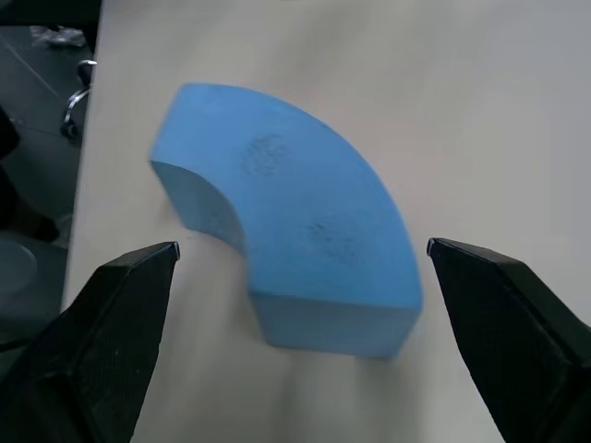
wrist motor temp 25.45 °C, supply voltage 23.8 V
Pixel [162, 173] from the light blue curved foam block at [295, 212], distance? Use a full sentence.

A string stretched from pixel [162, 173] to the light blue curved foam block at [295, 212] would measure 52mm.

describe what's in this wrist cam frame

A blue arc-shaped block sits on a pale tabletop between two black gripper fingers, with a dark floor and part of a caster visible past the table edge at left.

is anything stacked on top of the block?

No, nothing is stacked on it.

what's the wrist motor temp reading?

The wrist motor temp is 25.45 °C.

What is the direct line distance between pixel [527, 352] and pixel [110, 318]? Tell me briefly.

Pixel [110, 318] lies at a distance from pixel [527, 352] of about 73mm.

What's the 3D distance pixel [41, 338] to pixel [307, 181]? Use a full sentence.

A straight line from pixel [41, 338] to pixel [307, 181] would be 79mm long.

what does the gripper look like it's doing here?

It looks like it's lining up to grasp, or has just let go of, a blue curved block.

